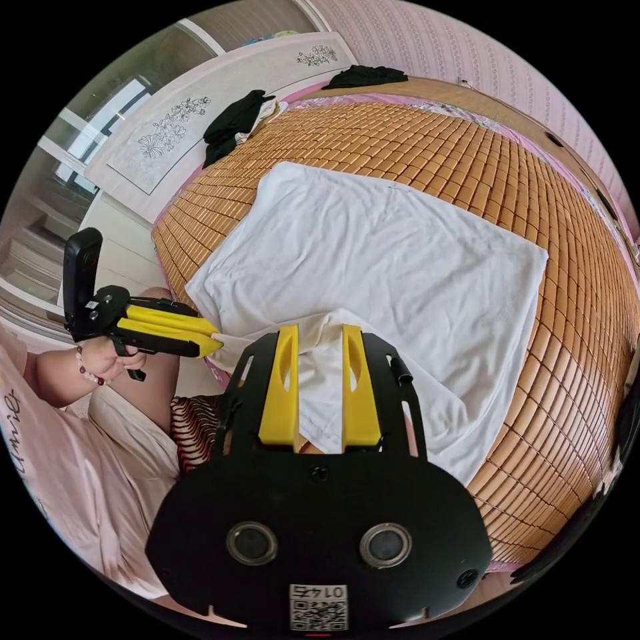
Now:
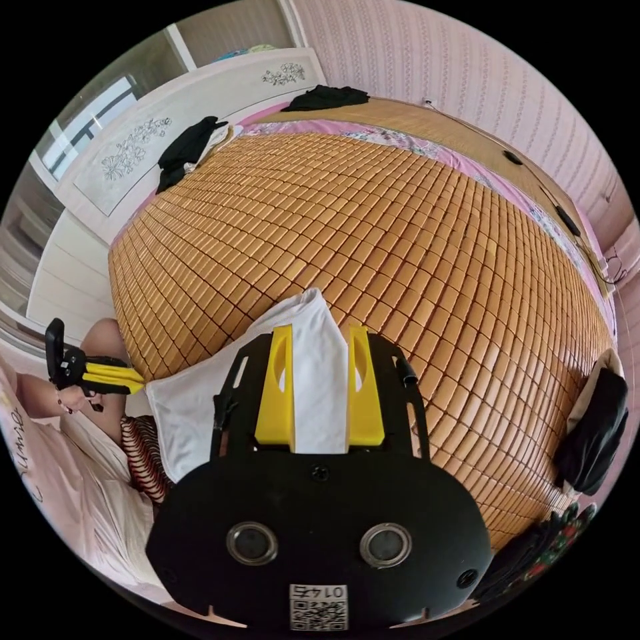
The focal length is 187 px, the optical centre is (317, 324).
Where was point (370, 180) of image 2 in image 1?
[456, 143]
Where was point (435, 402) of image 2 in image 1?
[563, 345]
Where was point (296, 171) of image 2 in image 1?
[377, 130]
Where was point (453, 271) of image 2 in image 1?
[549, 229]
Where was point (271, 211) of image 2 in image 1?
[368, 160]
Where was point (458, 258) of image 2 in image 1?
[549, 219]
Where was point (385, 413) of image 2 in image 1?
on the gripper
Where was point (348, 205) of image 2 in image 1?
[448, 161]
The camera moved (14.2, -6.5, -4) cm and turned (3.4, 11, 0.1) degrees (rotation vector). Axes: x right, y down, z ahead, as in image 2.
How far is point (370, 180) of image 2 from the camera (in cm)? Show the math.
Match in image 1: (456, 143)
Lens distortion: too large to triangulate
Estimated depth: about 34.2 cm
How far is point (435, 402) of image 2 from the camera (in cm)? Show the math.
Match in image 1: (563, 345)
Lens distortion: too large to triangulate
Estimated depth: about 20.0 cm
